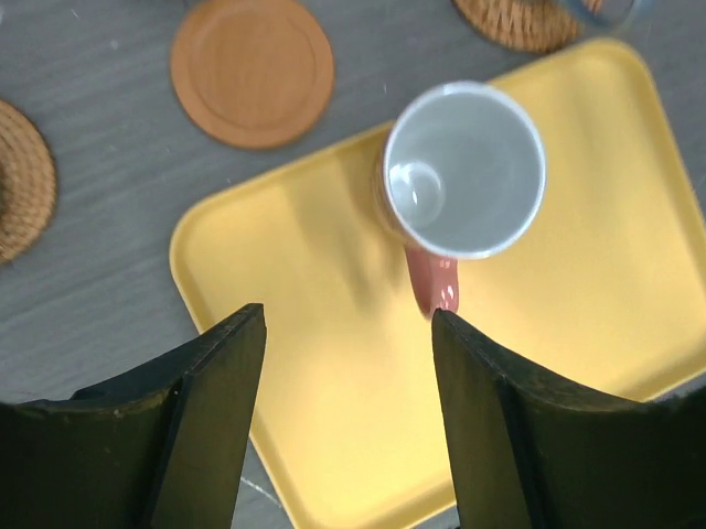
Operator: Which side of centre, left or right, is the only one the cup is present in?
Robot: right
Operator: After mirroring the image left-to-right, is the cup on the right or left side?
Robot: left
